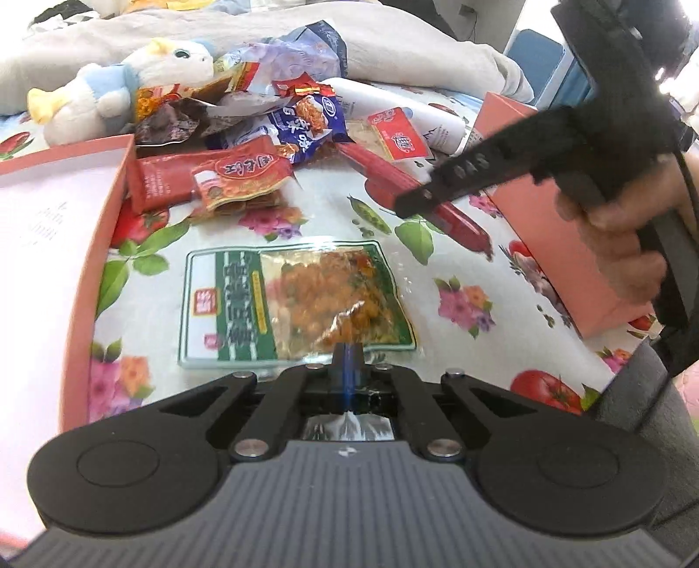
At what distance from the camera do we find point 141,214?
0.234 meters

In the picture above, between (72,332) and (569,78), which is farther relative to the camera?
(569,78)

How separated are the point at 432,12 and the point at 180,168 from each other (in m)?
1.236

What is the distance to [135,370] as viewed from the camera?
15.4 centimetres

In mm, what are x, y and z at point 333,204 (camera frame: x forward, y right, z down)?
(297, -14, -64)

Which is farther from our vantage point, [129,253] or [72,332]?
[129,253]

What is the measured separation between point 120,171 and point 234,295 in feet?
0.510

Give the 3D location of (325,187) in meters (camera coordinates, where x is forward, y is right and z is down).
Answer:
(0.313, -0.023, -0.085)

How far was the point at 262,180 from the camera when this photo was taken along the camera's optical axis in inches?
9.78

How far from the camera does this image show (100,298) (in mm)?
174

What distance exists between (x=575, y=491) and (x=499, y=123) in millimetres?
408

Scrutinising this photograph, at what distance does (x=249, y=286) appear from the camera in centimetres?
20.8

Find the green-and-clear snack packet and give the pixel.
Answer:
(296, 301)

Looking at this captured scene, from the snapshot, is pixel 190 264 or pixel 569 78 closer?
pixel 190 264

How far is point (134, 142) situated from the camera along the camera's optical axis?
10.04 inches

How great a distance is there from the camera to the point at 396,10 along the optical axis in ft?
2.448

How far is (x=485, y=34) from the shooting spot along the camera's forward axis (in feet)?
5.222
